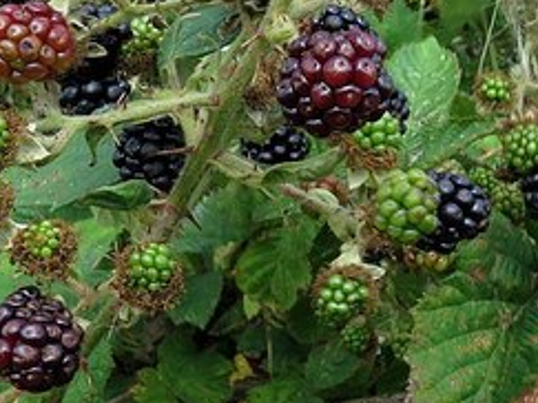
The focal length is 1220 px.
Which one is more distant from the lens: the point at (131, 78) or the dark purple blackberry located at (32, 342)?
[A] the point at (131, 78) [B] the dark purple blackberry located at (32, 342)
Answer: A
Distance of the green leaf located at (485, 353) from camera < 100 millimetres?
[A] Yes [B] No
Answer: B
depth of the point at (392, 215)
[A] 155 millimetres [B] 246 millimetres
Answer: B
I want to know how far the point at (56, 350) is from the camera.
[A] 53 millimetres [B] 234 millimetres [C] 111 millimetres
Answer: B
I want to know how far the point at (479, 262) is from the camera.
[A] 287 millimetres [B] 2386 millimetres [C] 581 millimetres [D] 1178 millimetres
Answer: A
